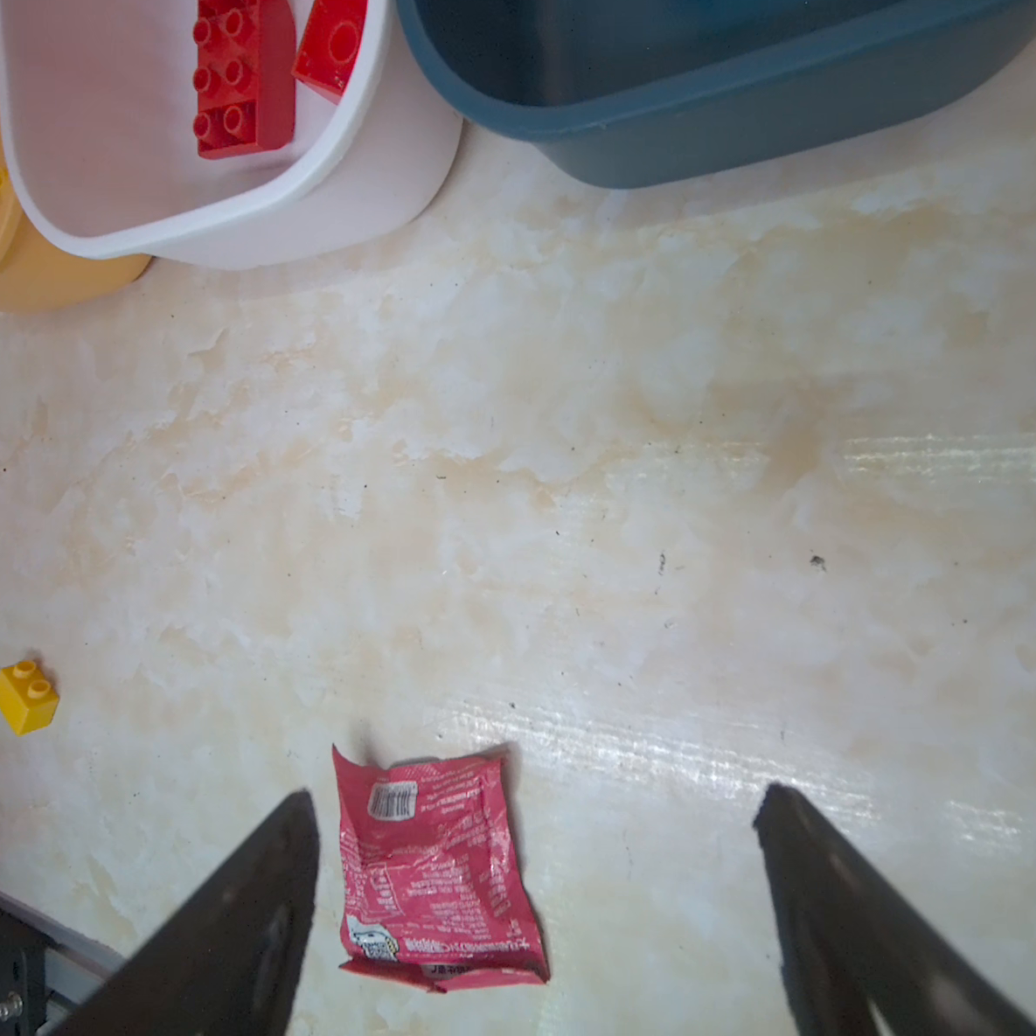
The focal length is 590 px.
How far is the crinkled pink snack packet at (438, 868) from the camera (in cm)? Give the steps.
True size: about 6.7 cm
Edges: (344, 873), (519, 864)
Size in pixels = sqrt((519 - 344)^2 + (873 - 864)^2) = 175 px
Depth = focal length * true size / size in pixels = 590 * 6.7 / 175 = 22.6 cm
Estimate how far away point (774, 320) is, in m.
0.17
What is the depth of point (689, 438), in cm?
18.5
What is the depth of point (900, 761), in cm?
16.5
